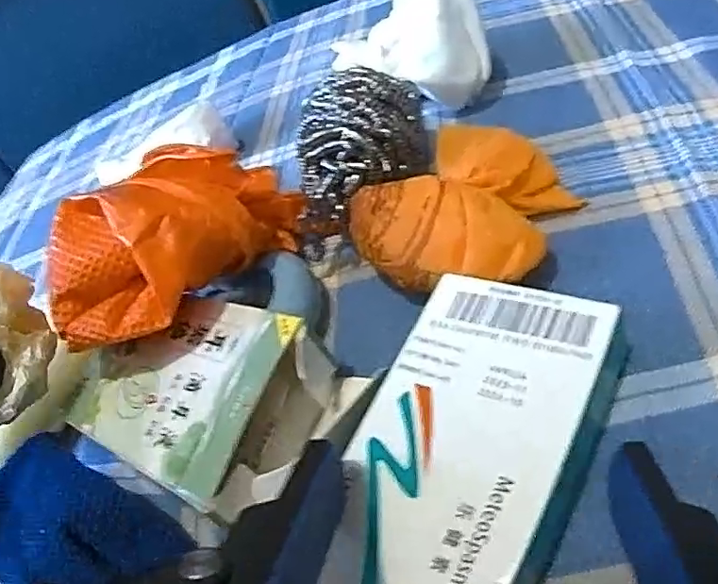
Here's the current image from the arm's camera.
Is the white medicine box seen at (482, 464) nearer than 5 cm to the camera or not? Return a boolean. false
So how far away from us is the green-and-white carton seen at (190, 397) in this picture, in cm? 15.1 cm
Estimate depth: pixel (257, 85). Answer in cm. 32.8 cm
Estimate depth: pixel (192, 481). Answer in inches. 5.3 in
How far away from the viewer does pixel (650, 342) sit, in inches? 5.3 in
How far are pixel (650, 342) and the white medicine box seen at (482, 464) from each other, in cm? 5.9 cm
